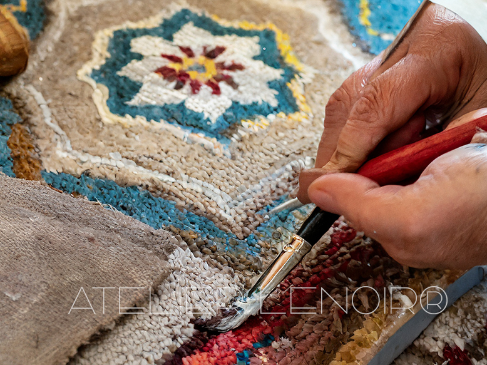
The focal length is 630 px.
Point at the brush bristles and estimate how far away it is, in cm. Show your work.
Location: (231, 315)
Opposite edges: (198, 328), (260, 302)
Size in pixels = sqrt((260 - 198)**2 + (328 - 302)**2) = 67 px
Real size ~ 4.3 cm
Distance from the camera = focal length * real size / size in pixels = 630 * 4.3 / 67 = 40.4 cm
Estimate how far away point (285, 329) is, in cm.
41.4
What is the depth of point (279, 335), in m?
0.412
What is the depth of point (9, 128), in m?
0.505
